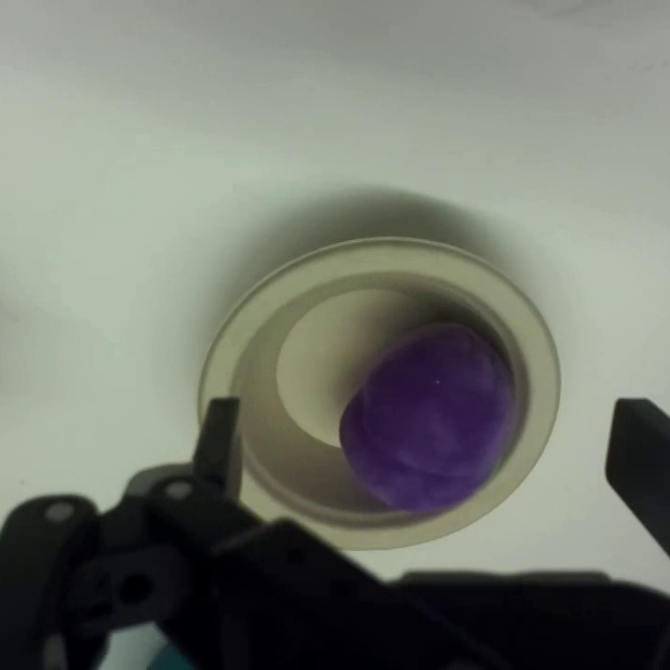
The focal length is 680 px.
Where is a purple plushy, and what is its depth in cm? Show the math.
Pixel: (427, 424)
Edge pixels: (373, 494), (493, 345)
Size in the image = sqrt((493 - 373)^2 + (494 - 345)^2) = 191 px
Actual size: about 8.1 cm
Distance from the camera = focal length * actual size / size in the image = 680 * 8.1 / 191 = 28.8 cm
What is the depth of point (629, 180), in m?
0.294
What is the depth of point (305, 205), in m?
0.298
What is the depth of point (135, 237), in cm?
30.3
